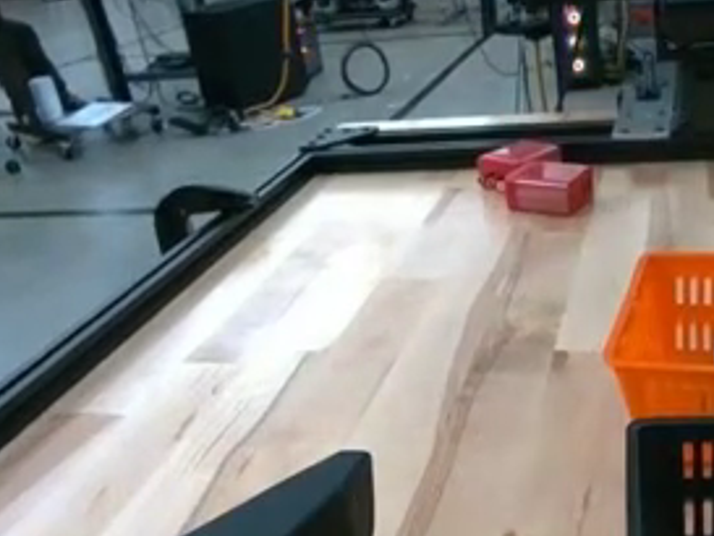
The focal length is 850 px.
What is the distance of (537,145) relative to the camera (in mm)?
719

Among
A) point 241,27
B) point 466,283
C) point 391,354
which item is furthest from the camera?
point 241,27

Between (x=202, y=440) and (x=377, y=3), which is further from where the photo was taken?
(x=377, y=3)

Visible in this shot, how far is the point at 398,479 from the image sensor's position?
1.248ft

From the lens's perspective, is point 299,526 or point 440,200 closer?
point 299,526

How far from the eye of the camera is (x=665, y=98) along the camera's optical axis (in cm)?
78.6

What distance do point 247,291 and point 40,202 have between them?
3327mm

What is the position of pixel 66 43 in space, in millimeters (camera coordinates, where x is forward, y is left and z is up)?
(4444, 1329, 1053)

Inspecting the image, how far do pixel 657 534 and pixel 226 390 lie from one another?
26.7cm

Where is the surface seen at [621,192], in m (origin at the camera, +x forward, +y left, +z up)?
(0.662, -0.212, 0.062)

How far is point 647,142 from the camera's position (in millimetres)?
709

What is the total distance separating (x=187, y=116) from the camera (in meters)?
4.195

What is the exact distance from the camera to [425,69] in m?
3.905

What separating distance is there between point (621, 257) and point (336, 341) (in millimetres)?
197

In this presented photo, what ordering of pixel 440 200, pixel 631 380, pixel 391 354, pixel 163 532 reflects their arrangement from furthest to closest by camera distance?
pixel 440 200
pixel 391 354
pixel 163 532
pixel 631 380

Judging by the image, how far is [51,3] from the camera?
4.492 meters

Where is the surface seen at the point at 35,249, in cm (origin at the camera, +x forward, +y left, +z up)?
(322.8, 108.5, 5.4)

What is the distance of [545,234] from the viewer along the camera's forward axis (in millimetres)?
611

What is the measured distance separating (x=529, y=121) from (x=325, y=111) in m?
3.201

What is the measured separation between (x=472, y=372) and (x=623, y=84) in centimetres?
47.6

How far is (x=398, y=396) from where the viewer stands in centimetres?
44.7

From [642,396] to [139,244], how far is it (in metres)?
2.901

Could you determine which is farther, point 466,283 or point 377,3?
point 377,3
